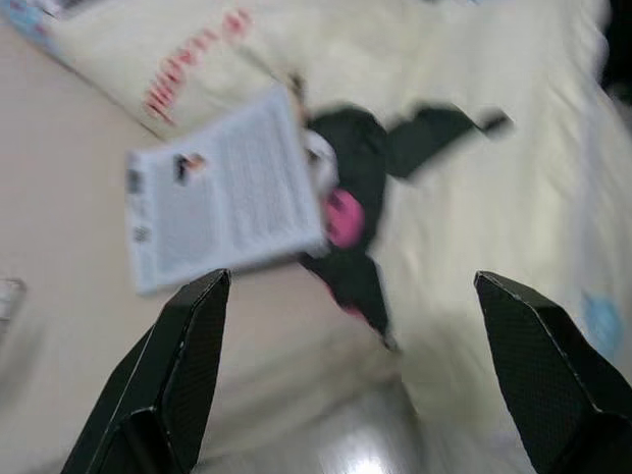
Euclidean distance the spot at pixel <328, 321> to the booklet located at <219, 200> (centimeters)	14.8
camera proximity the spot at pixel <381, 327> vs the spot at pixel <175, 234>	spot at pixel <381, 327>
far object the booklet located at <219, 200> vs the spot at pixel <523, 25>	booklet located at <219, 200>
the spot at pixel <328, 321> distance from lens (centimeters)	37.1
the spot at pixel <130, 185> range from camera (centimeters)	42.9
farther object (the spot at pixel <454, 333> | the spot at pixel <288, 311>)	spot at pixel <288, 311>
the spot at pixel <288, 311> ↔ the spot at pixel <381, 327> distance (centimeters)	11.2
